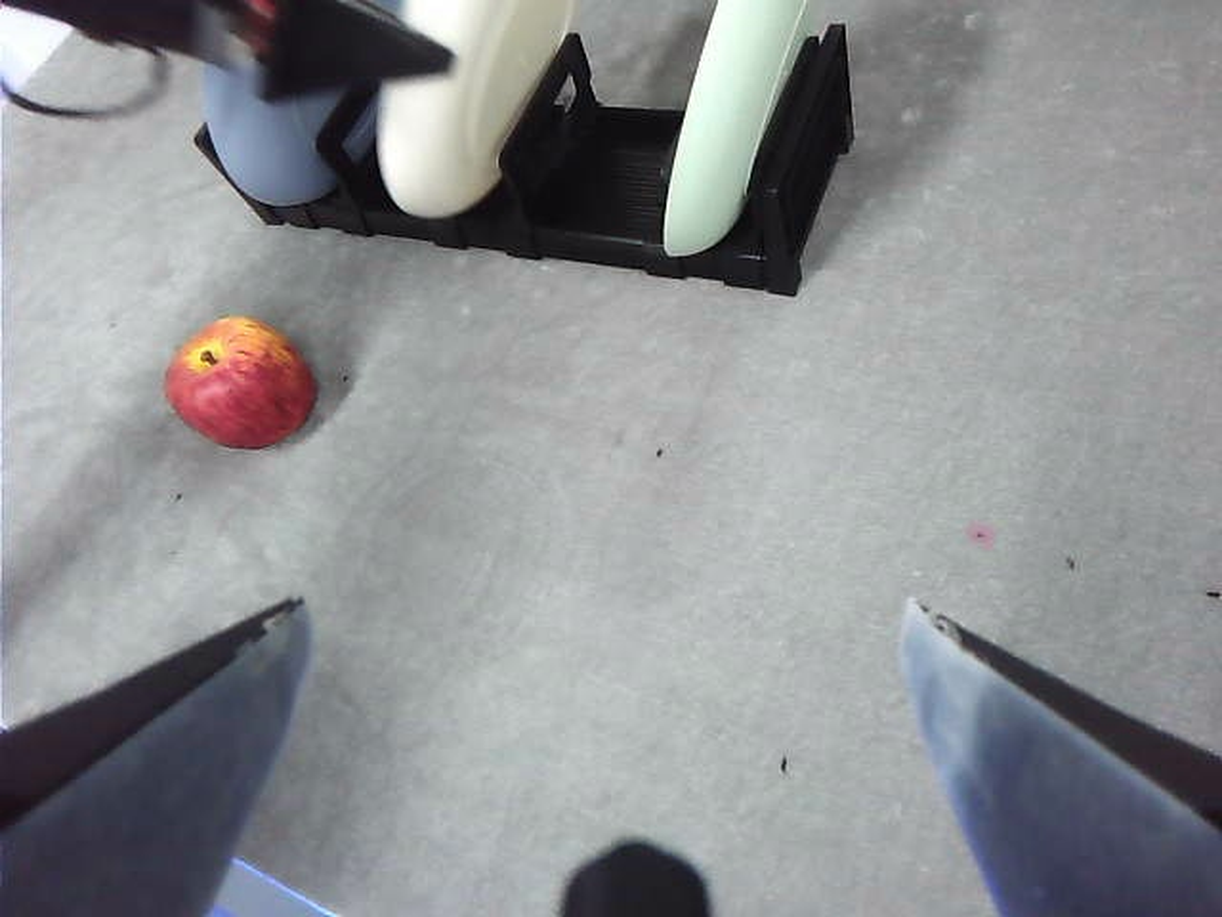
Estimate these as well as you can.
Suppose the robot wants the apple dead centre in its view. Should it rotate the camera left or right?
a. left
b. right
a
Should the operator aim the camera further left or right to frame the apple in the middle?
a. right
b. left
b
